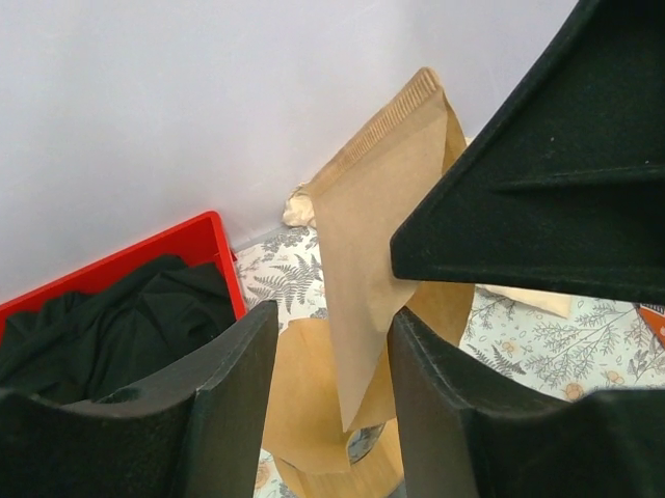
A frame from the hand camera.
(1) Pixel 510,72 is how far from the camera? Give it in centimeters. Number only.
Solution: 72.8
(2) Say the depth of pixel 110,386. Give it in centimeters. Number only.
Solution: 57.0
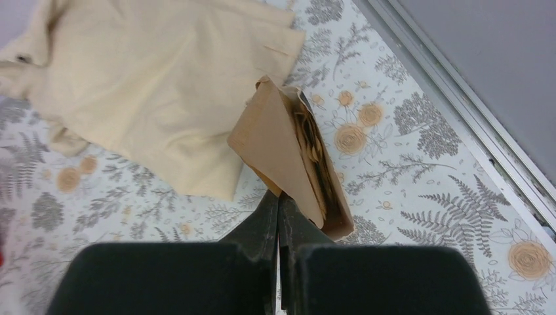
(3) Pixel 395,126 is how far from the camera? Give it in centimeters. Number only.
Solution: 35.8
(4) Say the depth of pixel 498,35. Give it in centimeters. Number only.
Solution: 31.3
